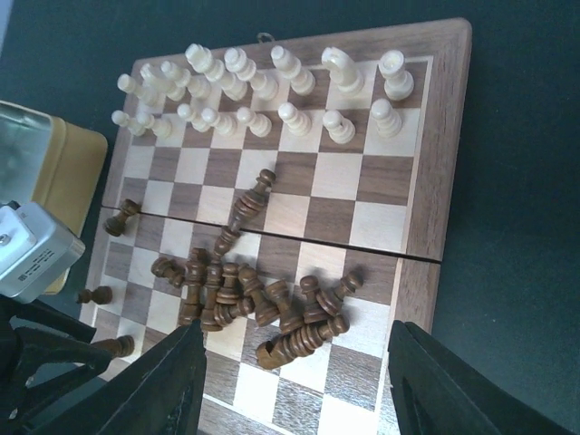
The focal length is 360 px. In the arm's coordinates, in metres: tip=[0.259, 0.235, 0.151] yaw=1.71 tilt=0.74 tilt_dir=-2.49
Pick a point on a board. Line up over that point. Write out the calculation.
Board: at (337, 192)
Spot straight below the gripper: (382, 310)
Offset right in the image ~ -0.024 m
Offset up in the image ~ 0.072 m
Image right, in the arm's axes = (cos(yaw), sin(yaw)) = (cos(1.71), sin(1.71)) = (-0.139, 0.990)
Image up, in the arm's axes = (-sin(yaw), cos(yaw)) = (-0.990, -0.139)
Move = offset right * image right + offset up * image up = -0.024 * (-0.139, 0.990) + 0.072 * (-0.990, -0.139) = (-0.068, -0.034) m
Target = tip + move = (0.259, 0.235) + (-0.068, -0.034) = (0.191, 0.201) m
Length of the move = sqrt((-0.068)**2 + (-0.034)**2) = 0.076 m
Lined up already (within 0.02 m)? 0.076 >= 0.02, so no
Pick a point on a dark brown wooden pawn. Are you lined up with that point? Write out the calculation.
Dark brown wooden pawn: at (115, 224)
Spot straight below the gripper: (382, 310)
Offset right in the image ~ -0.213 m
Offset up in the image ~ 0.064 m
Image right, in the arm's axes = (cos(yaw), sin(yaw)) = (cos(1.71), sin(1.71)) = (-0.139, 0.990)
Image up, in the arm's axes = (-sin(yaw), cos(yaw)) = (-0.990, -0.139)
Move = offset right * image right + offset up * image up = -0.213 * (-0.139, 0.990) + 0.064 * (-0.990, -0.139) = (-0.034, -0.220) m
Target = tip + move = (0.259, 0.235) + (-0.034, -0.220) = (0.225, 0.015) m
Length of the move = sqrt((-0.034)**2 + (-0.220)**2) = 0.223 m
Lined up (within 0.02 m)? 0.223 >= 0.02, so no
